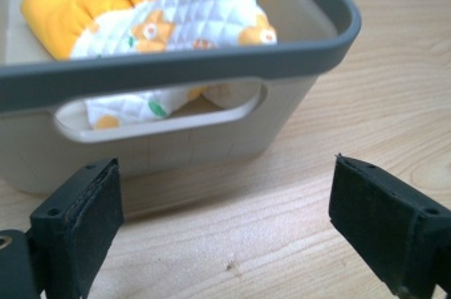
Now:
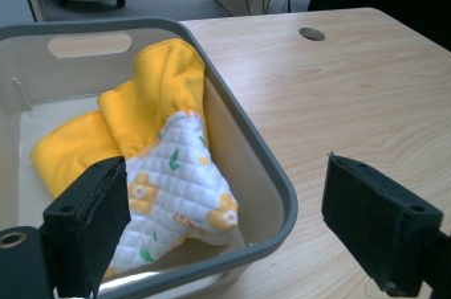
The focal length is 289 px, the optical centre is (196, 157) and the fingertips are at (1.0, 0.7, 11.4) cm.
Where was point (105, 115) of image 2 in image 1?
out of view
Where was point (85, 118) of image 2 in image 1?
out of view
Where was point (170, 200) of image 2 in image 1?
[190, 29]
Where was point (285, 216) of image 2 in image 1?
[341, 31]
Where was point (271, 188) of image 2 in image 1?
[317, 18]
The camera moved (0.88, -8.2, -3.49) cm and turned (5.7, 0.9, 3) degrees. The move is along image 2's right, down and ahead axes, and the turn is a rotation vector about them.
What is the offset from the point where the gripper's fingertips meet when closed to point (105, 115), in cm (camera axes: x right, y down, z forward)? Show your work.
In image 1: out of view, so can't triangulate
Depth by eye: about 25.5 cm
Right of the camera = (x - centre x) * depth / focal length = (105 - 196) * 25.5 / 289 = -8.0 cm
Down from the camera = (y - centre y) * depth / focal length = (115 - 157) * 25.5 / 289 = -3.7 cm
From the fingertips = (right, down, depth) - fingertips = (-8.0, -3.7, 25.5) - (1.0, 0.7, 11.4) = (-9.0, -4.4, 14.1) cm
Would closing now pinch that exact spot? no
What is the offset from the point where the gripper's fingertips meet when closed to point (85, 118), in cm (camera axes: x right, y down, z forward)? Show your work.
In image 1: out of view, so can't triangulate
Depth by eye: about 26.4 cm
Right of the camera = (x - centre x) * depth / focal length = (85 - 196) * 26.4 / 289 = -10.1 cm
Down from the camera = (y - centre y) * depth / focal length = (118 - 157) * 26.4 / 289 = -3.6 cm
From the fingertips = (right, down, depth) - fingertips = (-10.1, -3.6, 26.4) - (1.0, 0.7, 11.4) = (-11.1, -4.3, 15.0) cm
Would closing now pinch that exact spot? no
